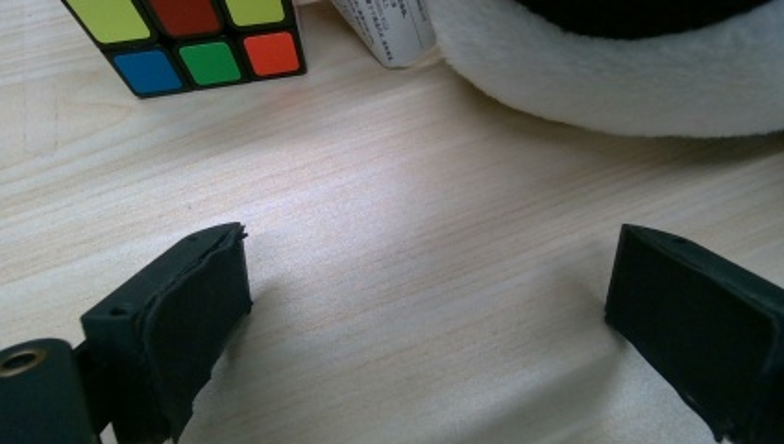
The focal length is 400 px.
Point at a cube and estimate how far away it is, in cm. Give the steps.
Location: (191, 41)
Opposite edges: (100, 49), (300, 49)
Size in the image = 300 - 100 = 200 px
Real size ≈ 5.5 cm
Depth = focal length × real size / size in the image = 400 × 5.5 / 200 = 11.0 cm
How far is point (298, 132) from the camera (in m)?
0.124
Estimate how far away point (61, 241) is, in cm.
10.8
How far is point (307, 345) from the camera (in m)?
0.095
